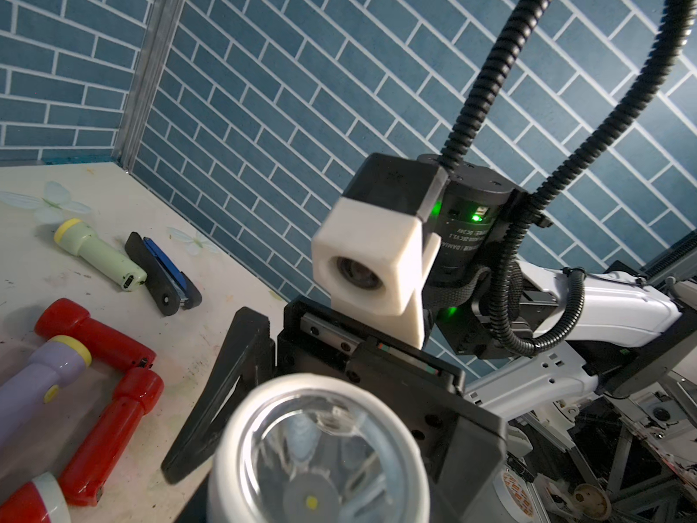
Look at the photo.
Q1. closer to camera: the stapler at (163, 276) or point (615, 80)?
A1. the stapler at (163, 276)

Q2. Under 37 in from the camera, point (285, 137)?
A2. yes

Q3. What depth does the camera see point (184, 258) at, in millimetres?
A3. 539 mm

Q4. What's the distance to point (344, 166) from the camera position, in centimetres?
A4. 61.4 cm

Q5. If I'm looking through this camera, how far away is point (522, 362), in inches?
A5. 15.8 in

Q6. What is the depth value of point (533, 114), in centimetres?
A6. 54.7 cm

